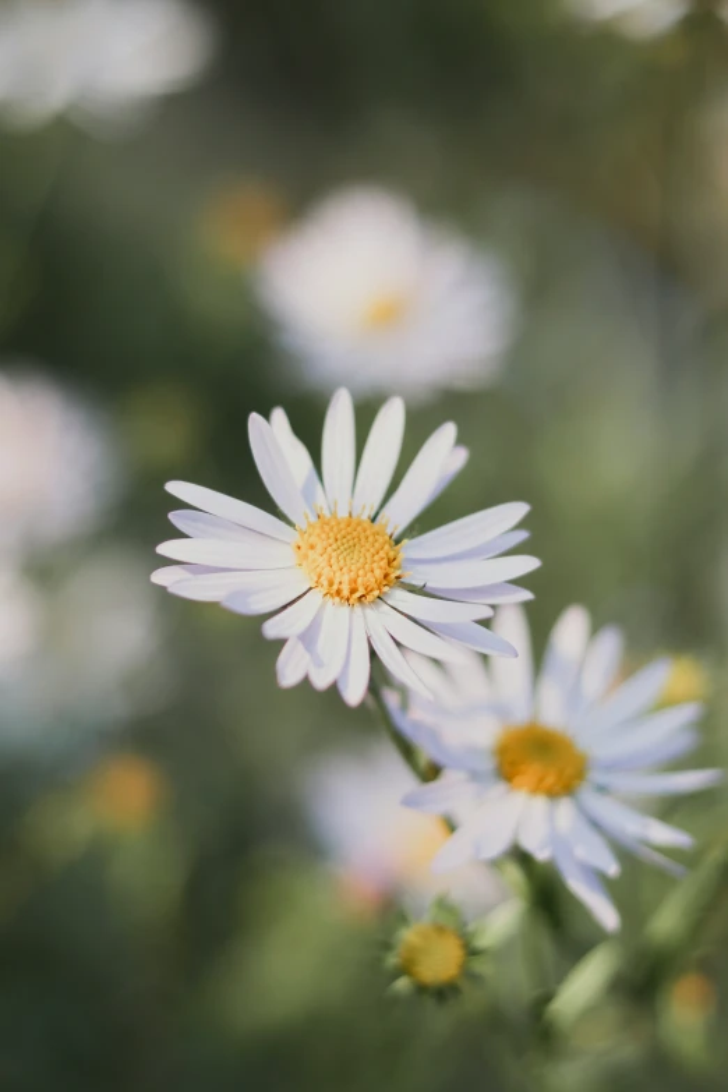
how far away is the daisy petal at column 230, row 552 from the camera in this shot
17.7 cm
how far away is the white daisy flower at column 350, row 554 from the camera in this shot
18.5 cm
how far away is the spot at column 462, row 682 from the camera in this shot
21.2 cm
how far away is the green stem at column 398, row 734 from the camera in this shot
18.6 cm
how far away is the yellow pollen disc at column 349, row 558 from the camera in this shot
18.5 cm
